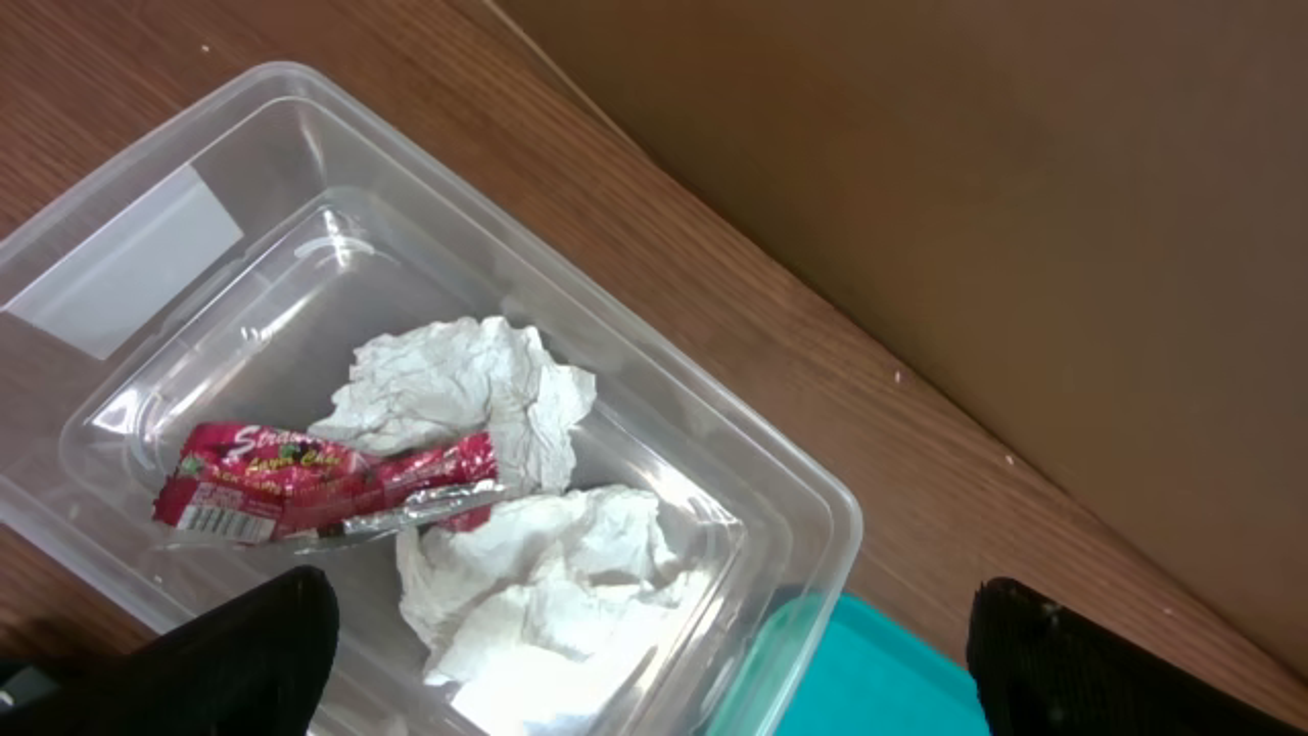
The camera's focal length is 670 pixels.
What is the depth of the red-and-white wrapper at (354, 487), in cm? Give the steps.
Physical size ~ 13.4 cm
Edges: (167, 480), (500, 494)
Size in pixels = sqrt((500 - 167)**2 + (494 - 480)**2) = 333 px
Depth = focal length * physical size / size in pixels = 670 * 13.4 / 333 = 27.0 cm
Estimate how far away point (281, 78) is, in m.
0.267
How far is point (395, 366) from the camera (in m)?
0.328
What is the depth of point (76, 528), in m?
0.279
